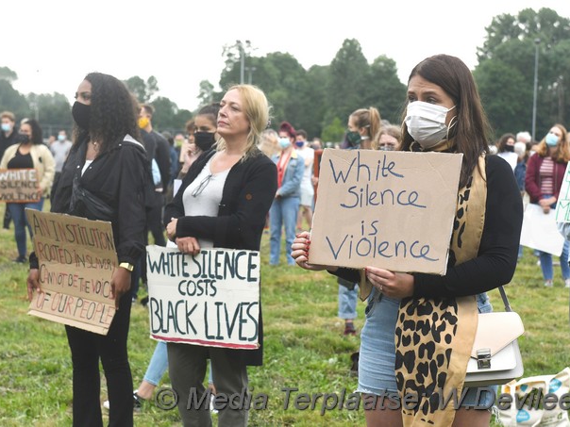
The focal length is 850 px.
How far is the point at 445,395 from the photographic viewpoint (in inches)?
115

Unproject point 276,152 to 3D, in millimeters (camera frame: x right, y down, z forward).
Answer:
(-133, -1018, 14031)

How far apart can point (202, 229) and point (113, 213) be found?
56cm

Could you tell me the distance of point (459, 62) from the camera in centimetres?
305

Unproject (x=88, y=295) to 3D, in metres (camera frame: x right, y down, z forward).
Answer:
(-1.05, 0.44, 4.48)

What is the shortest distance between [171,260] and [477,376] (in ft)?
6.13

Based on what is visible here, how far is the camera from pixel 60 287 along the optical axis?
465cm

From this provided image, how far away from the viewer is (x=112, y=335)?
175 inches

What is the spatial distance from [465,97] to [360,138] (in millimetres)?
4161

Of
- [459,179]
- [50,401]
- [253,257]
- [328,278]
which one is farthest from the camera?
[328,278]

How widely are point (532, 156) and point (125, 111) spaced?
790 cm

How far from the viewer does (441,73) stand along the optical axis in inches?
119

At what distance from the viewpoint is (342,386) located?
6366mm

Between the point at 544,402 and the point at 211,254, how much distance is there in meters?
2.30

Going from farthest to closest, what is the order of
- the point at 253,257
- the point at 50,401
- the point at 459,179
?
1. the point at 50,401
2. the point at 253,257
3. the point at 459,179

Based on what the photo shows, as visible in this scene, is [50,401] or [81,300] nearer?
[81,300]

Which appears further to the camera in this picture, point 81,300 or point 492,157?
point 81,300

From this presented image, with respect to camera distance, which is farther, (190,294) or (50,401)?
(50,401)

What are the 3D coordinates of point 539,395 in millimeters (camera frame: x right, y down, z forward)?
(1548, 1109, 5171)

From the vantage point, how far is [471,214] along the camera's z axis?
291 centimetres

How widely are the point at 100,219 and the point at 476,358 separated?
2.25 m

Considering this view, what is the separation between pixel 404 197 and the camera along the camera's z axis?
2954mm

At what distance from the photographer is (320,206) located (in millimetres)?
3088
